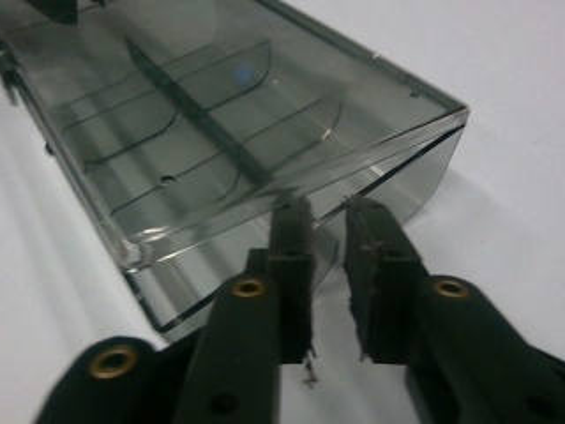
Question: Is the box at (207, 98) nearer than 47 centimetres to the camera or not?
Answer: Yep.

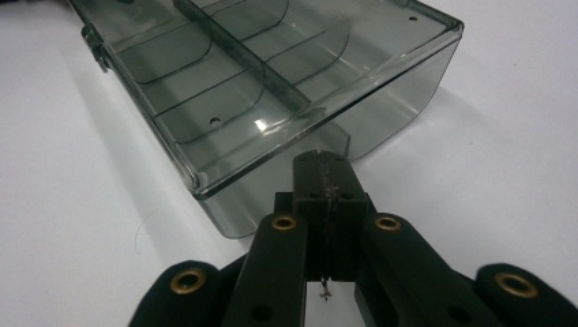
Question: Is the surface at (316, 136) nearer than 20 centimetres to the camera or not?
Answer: Yep.

